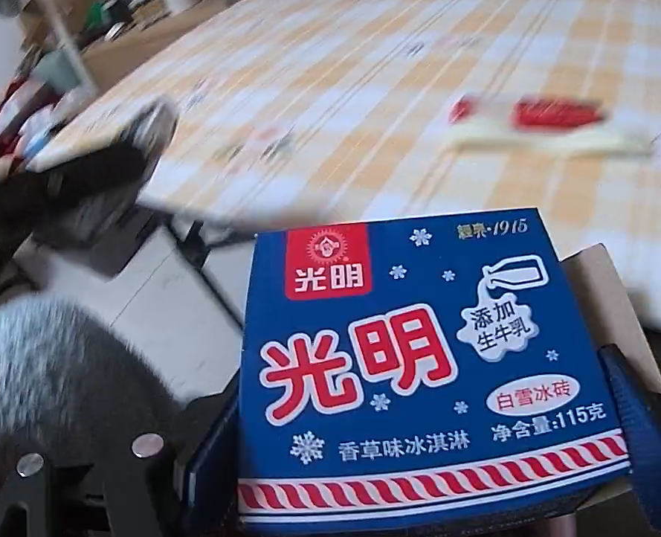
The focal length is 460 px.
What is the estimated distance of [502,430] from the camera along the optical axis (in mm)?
86

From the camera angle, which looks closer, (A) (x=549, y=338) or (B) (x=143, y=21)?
(A) (x=549, y=338)

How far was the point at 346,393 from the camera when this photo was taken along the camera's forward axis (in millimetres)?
97

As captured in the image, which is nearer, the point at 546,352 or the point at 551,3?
the point at 546,352

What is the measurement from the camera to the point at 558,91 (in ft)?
0.795

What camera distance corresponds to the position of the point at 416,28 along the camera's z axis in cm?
37.9

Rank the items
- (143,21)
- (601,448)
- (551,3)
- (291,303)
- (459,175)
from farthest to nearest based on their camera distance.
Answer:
(143,21) → (551,3) → (459,175) → (291,303) → (601,448)

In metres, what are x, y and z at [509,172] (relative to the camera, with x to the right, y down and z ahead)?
(0.088, -0.047, 0.211)

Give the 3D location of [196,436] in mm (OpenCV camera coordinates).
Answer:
(-27, 33, 83)

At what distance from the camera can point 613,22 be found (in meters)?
0.288

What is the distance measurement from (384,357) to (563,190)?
14.2cm

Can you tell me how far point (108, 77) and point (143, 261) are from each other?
2.784ft

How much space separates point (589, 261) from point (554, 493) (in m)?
0.071

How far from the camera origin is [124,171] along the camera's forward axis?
163 millimetres

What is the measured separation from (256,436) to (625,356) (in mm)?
91

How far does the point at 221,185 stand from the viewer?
0.964ft

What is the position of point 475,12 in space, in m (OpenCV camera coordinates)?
(0.128, -0.244, 0.371)

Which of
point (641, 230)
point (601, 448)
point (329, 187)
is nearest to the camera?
point (601, 448)

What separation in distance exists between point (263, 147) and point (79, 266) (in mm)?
1275

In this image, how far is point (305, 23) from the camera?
0.496 meters

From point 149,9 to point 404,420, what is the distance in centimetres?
157.4

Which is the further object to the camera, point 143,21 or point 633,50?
point 143,21

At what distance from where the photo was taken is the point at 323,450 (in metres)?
0.089
